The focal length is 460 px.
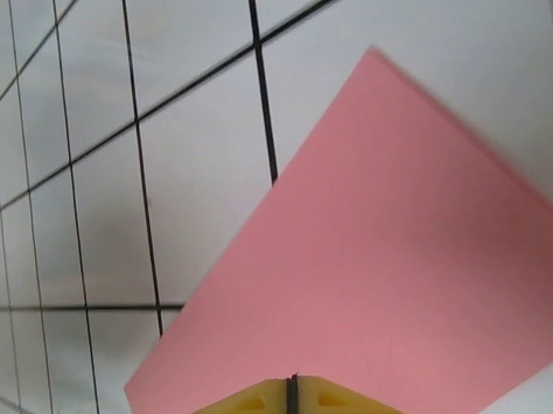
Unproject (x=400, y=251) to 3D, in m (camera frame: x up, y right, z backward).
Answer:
(-0.013, 0.037, -0.135)

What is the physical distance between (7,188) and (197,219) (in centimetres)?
32.1

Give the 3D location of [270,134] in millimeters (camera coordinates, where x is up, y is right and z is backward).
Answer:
(27, -2, -175)

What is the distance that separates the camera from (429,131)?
0.421ft

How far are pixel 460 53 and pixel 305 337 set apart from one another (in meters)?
0.104

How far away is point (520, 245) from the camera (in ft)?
0.364

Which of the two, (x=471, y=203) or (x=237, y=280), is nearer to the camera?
(x=471, y=203)

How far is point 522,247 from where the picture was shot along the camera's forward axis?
0.111m

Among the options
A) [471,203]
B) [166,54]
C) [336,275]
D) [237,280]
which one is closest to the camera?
[471,203]

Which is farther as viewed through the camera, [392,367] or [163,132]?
[163,132]

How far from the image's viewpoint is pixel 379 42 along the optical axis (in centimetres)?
14.0

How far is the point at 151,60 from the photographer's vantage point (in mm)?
238

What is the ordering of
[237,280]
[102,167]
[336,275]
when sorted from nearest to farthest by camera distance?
[336,275]
[237,280]
[102,167]

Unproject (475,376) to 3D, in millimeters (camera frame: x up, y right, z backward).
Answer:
(-45, 53, -119)

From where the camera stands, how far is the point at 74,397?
1.104 feet

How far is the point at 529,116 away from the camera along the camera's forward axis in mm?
110

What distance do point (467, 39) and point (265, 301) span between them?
4.46 inches

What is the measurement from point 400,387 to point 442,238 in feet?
0.157

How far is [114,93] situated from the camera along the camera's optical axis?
0.268 meters

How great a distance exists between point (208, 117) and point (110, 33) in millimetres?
112

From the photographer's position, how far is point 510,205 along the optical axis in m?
0.113

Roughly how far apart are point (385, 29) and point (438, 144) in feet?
0.127

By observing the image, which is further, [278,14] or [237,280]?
[237,280]
